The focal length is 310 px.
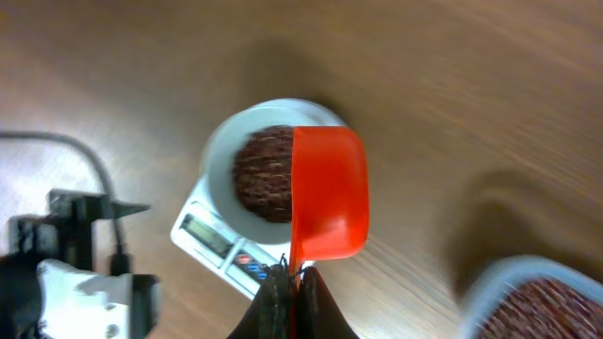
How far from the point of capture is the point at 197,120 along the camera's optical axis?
36.3 cm

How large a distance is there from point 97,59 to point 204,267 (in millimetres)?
295

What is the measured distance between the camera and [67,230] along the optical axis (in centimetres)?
23.1

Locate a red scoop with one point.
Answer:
[329,197]

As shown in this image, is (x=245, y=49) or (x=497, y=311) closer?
(x=497, y=311)

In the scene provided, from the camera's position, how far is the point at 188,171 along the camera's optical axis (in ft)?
1.21

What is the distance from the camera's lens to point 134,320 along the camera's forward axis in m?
0.21

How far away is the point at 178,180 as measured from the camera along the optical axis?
1.226 ft

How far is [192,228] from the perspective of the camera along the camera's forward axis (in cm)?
35.4

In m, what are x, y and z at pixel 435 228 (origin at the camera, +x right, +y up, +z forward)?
(0.145, -0.063, 0.322)

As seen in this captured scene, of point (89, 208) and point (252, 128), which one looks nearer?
point (89, 208)

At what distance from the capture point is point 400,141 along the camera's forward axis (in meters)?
0.32

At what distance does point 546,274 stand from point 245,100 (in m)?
0.32

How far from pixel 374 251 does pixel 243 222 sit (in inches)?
5.85

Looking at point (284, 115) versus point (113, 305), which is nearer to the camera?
point (113, 305)

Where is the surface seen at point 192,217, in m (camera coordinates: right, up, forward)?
(-0.122, -0.057, 0.352)

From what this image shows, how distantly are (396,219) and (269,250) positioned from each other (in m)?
0.14

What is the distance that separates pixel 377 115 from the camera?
0.33m
